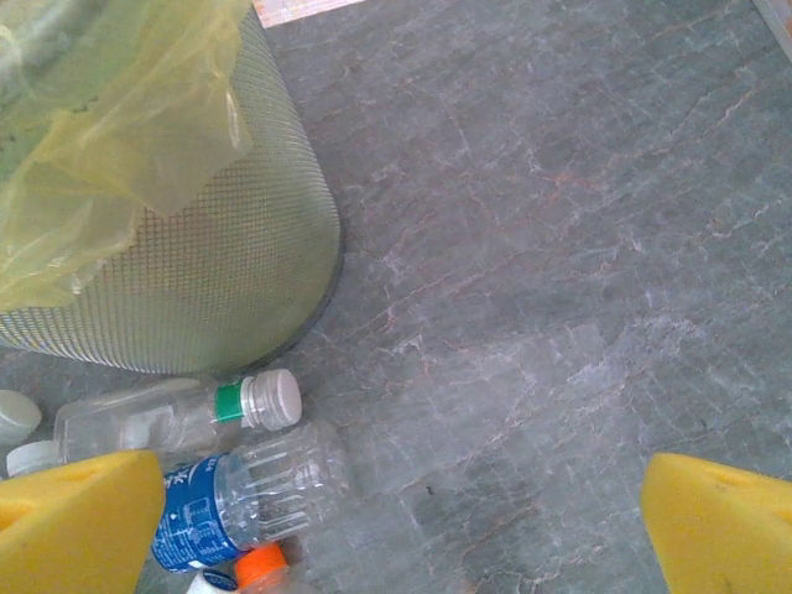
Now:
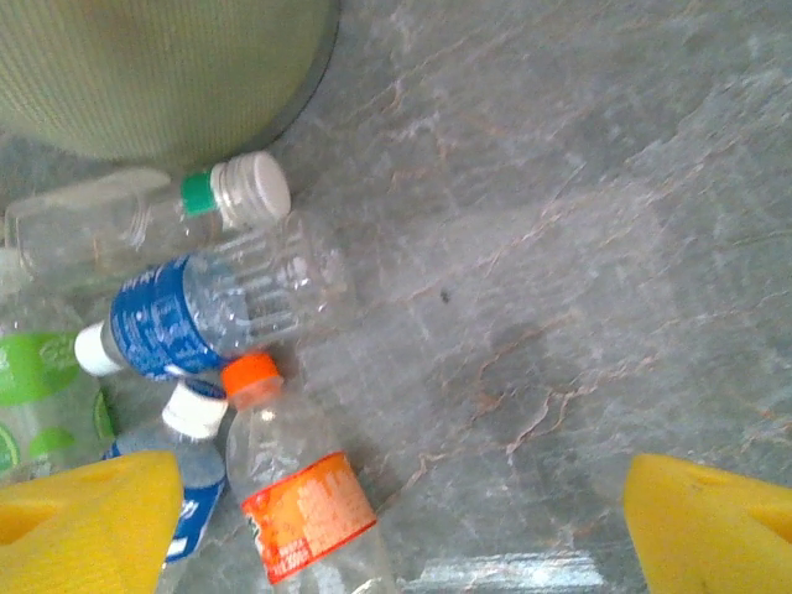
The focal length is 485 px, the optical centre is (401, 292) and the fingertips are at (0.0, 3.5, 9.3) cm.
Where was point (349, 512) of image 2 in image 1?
out of view
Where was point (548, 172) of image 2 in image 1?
[509, 386]
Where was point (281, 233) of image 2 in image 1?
[300, 444]
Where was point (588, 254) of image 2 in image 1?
[544, 455]
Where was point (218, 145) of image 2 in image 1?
[243, 358]
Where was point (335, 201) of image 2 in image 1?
[338, 403]
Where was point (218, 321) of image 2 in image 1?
[241, 520]
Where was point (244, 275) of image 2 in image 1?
[268, 480]
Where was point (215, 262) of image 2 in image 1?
[243, 468]
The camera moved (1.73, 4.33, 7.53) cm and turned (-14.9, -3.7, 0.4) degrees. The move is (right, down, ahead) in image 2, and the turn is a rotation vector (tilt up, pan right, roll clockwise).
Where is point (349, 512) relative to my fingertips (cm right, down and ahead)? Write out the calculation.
Same point in image 1: out of view, so can't triangulate
Depth: about 23.5 cm
Right of the camera = (x - centre x) * depth / focal length = (349 - 401) * 23.5 / 485 = -2.5 cm
Down from the camera = (y - centre y) * depth / focal length = (512 - 292) * 23.5 / 485 = 10.7 cm
Offset = (right, down, depth) - fingertips = (-2.5, 10.7, 23.5) - (0.0, 3.5, 9.3) = (-2.5, 7.2, 14.2) cm
Would the fingertips close on that exact spot? no
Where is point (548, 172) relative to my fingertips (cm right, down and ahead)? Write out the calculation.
Same point in image 1: (509, 386)
Lens distortion: small
With the camera's turn undone = (509, 386) rotated by (14.9, 3.7, -0.4) degrees = (541, 258)
Parallax in y = 258 - 172 = 86 px
Pixels from centre = 258 - 292 = -34 px
Depth = (focal length * move down - pixels from centre * move ahead) / parallax = (485 * 4.33 - (-34) * 7.53) / 86 = (2100.05 - (-256.02)) / 86 = 2356.07 / 86 = 27.4 cm
Right of the camera = (x - centre x) * depth / focal length = (548 - 401) * 27.4 / 485 = 8.3 cm
Down from the camera = (y - centre y) * depth / focal length = (172 - 292) * 27.4 / 485 = -6.8 cm
Offset = (right, down, depth) - fingertips = (8.3, -6.8, 27.4) - (0.0, 3.5, 9.3) = (8.3, -10.3, 18.1) cm
Would the fingertips close on that exact spot? no
